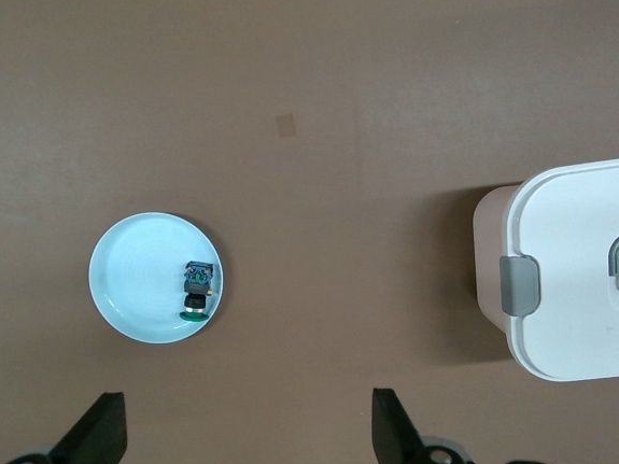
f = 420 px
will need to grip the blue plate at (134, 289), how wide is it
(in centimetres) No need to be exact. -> 19 cm
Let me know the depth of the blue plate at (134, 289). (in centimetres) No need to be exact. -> 59 cm
